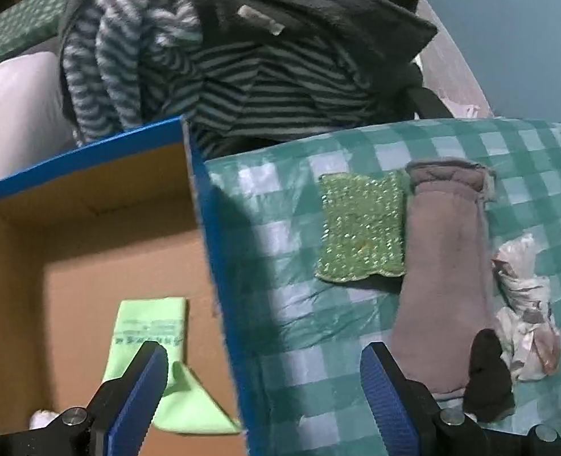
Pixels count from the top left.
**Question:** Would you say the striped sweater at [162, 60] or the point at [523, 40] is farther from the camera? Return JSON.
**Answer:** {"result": "point at [523, 40]"}

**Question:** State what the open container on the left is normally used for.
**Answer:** It is normally used for holding or storing things.

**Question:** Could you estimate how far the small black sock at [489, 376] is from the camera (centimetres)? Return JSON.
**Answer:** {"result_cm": 22.9}

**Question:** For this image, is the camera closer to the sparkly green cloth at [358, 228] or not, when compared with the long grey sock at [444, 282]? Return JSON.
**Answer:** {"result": false}

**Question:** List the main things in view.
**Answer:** open box, green cloths, grey sock-like item, black item, crumpled white item, striped clothing, checked cover

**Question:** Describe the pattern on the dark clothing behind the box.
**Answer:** It has dark and light grey stripes.

